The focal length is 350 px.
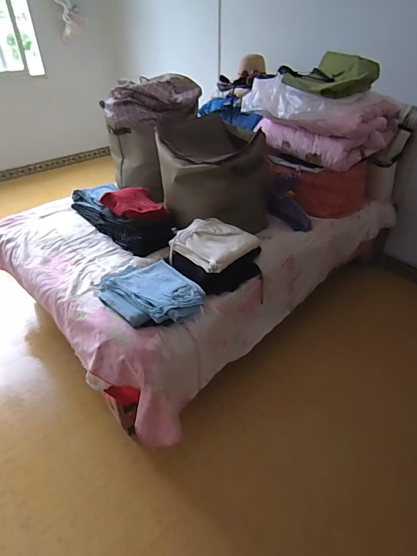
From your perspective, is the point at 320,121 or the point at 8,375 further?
the point at 8,375

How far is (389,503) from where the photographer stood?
4.395 feet

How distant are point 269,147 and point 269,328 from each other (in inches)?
39.24

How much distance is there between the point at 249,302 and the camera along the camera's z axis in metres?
1.55

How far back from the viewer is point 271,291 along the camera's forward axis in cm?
167.6

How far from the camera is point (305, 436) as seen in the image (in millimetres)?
1653

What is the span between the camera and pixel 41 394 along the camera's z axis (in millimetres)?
1731

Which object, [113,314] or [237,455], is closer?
[113,314]

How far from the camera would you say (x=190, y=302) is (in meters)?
1.29

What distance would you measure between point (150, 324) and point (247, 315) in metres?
0.50

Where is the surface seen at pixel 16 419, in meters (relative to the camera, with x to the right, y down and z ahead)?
(-0.878, 0.648, 1.612)

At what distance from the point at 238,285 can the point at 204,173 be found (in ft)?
1.68

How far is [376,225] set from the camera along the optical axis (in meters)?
2.15

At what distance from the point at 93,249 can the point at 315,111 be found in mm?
1217

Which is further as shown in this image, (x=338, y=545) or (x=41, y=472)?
(x=41, y=472)

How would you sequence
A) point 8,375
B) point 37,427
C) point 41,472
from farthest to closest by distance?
point 8,375
point 37,427
point 41,472

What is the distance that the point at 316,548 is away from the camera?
120.9 cm

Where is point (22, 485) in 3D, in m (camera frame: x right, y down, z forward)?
(-0.738, 0.821, 1.394)

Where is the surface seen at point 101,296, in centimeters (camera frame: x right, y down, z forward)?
(-41.2, 7.1, 136.0)

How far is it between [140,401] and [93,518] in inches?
19.68

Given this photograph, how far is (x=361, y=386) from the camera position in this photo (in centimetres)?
191.6

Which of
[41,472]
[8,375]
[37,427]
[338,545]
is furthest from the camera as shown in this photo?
[8,375]

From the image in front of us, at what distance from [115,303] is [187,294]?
26.9 cm
